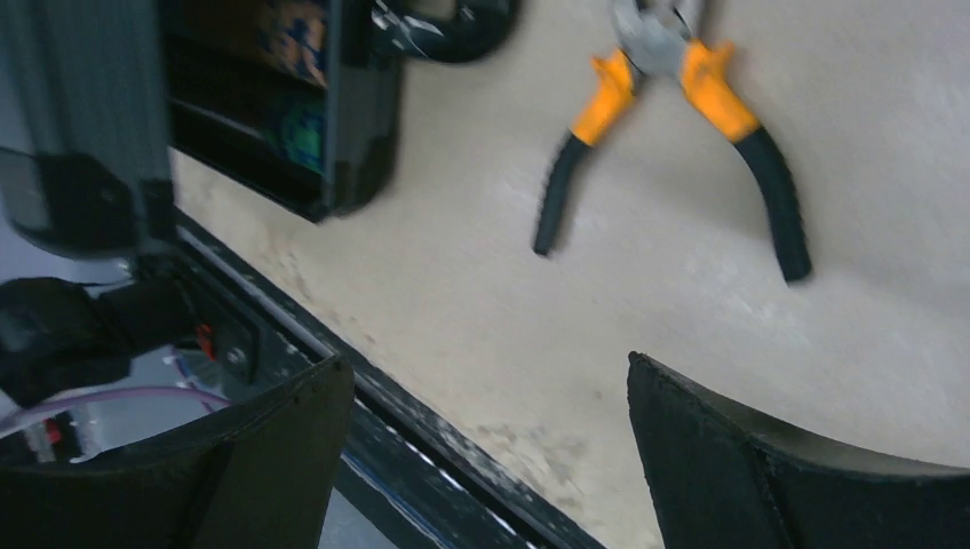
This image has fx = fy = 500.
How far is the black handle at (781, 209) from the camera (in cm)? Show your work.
Physical size: about 5.5 cm
Opposite edges: (753, 132), (806, 277)
Size in the image = sqrt((806 - 753)^2 + (277 - 132)^2) = 154 px
Depth = focal length * physical size / size in the image = 500 * 5.5 / 154 = 17.9 cm
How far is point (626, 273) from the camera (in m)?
0.229
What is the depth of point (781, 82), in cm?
17.4
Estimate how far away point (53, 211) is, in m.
0.174
